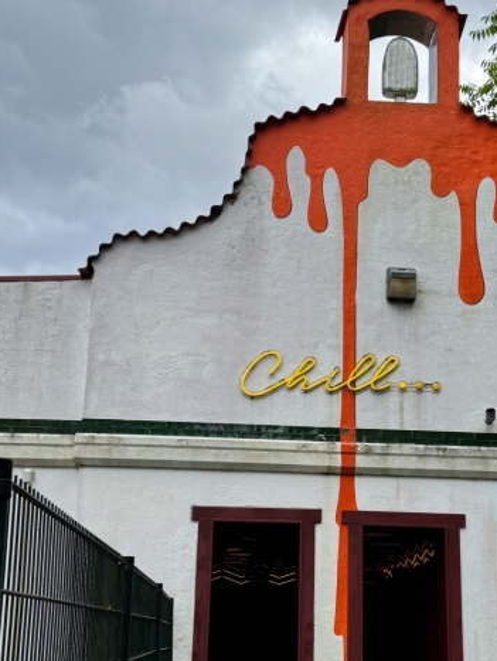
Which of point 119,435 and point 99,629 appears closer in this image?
point 99,629

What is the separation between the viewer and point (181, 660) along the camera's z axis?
394 inches

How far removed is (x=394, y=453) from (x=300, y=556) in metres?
1.48

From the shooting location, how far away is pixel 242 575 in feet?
54.4

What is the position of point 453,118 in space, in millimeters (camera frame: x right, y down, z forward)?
(2421, -2486, 11887)

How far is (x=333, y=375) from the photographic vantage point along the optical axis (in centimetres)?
1085

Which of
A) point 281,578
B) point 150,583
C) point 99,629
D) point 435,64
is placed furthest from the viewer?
point 281,578

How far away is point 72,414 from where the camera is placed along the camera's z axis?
1081cm

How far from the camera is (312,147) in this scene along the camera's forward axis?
11.7m

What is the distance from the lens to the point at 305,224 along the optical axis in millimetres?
11446

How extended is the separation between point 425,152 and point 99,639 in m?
8.86

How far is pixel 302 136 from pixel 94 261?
2.80m

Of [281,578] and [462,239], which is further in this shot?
[281,578]

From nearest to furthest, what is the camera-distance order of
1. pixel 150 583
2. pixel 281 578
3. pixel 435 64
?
pixel 150 583
pixel 435 64
pixel 281 578

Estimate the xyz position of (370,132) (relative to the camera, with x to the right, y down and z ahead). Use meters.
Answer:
(1.42, -2.29, 11.78)

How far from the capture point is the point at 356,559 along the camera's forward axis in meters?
10.3

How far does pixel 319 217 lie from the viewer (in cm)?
1147

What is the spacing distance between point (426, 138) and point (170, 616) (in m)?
6.21

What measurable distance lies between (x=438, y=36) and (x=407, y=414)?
476 centimetres

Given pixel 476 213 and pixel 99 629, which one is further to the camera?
pixel 476 213

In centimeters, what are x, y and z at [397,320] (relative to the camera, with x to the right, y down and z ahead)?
(165, -11, 1108)

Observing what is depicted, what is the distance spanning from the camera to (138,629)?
224 inches

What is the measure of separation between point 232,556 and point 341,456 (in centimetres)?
510
